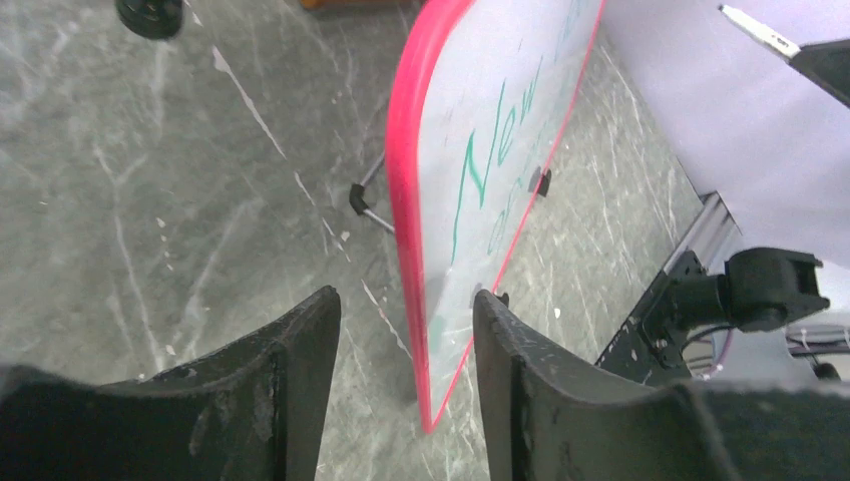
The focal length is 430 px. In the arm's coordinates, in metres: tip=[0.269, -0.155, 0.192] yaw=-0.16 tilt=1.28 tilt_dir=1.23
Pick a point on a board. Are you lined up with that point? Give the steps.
Board: at (494, 55)
Going straight down, the gripper lands at: (406, 293)
Error right in the picture ≈ -0.002 m
Error up in the picture ≈ 0.059 m
Picture right, in the arm's axes = (cos(yaw), sin(yaw)) = (cos(-0.16), sin(-0.16)) = (0.987, -0.159)
Picture up, in the arm's axes = (-sin(yaw), cos(yaw)) = (0.159, 0.987)
Move = error right × picture right + error up × picture up = -0.002 × (0.987, -0.159) + 0.059 × (0.159, 0.987) = (0.007, 0.059) m
Target = tip + move = (0.269, -0.155) + (0.007, 0.059) = (0.276, -0.096) m
Distance to move = √(0.007² + 0.059²) = 0.059 m
Lined up (within 0.02 m)? 0.059 ≥ 0.02, so no
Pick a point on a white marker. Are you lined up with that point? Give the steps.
White marker: at (780, 45)
Going straight down, the gripper lands at: (406, 293)
Error right in the picture ≈ 0.266 m
Error up in the picture ≈ 0.203 m
Picture right, in the arm's axes = (cos(yaw), sin(yaw)) = (cos(-0.16), sin(-0.16)) = (0.987, -0.159)
Picture up, in the arm's axes = (-sin(yaw), cos(yaw)) = (0.159, 0.987)
Move = error right × picture right + error up × picture up = 0.266 × (0.987, -0.159) + 0.203 × (0.159, 0.987) = (0.295, 0.158) m
Target = tip + move = (0.269, -0.155) + (0.295, 0.158) = (0.564, 0.003) m
Distance to move = √(0.295² + 0.158²) = 0.335 m
Lined up (within 0.02 m)? 0.335 ≥ 0.02, so no
